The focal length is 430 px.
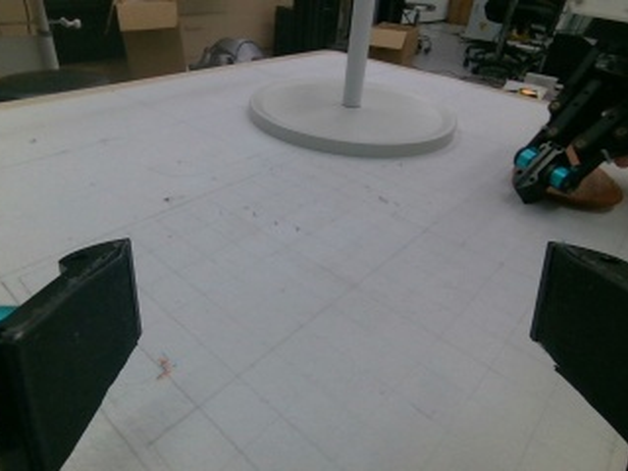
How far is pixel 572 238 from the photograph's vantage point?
0.288m

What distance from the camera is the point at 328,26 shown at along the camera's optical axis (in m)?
2.688

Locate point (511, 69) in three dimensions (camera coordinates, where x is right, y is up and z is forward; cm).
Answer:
(146.5, 123.8, 323.6)

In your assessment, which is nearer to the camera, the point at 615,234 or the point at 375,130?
the point at 615,234

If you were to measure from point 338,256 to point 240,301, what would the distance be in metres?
0.066

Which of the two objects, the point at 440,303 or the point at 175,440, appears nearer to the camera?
the point at 175,440

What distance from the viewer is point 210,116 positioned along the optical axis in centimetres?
42.0

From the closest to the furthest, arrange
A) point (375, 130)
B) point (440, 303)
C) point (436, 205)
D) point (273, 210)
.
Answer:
point (440, 303) < point (273, 210) < point (436, 205) < point (375, 130)

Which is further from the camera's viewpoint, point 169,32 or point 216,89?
point 169,32

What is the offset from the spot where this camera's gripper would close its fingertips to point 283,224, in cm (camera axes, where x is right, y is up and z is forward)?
(-2.3, 1.4, 15.4)

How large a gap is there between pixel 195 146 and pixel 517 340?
27.7cm

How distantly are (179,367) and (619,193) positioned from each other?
1.155 feet

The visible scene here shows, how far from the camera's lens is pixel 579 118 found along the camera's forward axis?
12.08 inches

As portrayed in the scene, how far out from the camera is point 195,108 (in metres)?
0.438

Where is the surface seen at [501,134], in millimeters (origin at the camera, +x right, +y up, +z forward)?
(195, 106, 454)

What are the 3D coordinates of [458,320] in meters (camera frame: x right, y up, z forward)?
(0.070, -0.041, 0.210)

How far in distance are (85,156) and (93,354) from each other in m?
0.298

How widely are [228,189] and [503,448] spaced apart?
22.1cm

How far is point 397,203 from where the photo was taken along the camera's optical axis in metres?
0.305

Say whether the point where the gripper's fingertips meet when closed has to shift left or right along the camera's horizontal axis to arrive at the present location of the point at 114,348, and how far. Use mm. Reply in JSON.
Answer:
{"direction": "left", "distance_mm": 43}

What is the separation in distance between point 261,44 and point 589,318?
10.469 feet

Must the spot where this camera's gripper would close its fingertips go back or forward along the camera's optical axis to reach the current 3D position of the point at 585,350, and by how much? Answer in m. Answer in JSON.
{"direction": "back", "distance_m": 0.033}

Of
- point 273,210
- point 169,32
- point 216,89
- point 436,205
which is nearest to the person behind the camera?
point 273,210

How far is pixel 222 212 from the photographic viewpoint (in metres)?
0.273

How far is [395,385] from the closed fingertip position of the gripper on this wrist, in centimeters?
8.6

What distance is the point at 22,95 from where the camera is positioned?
101.2cm

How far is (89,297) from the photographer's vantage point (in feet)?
0.239
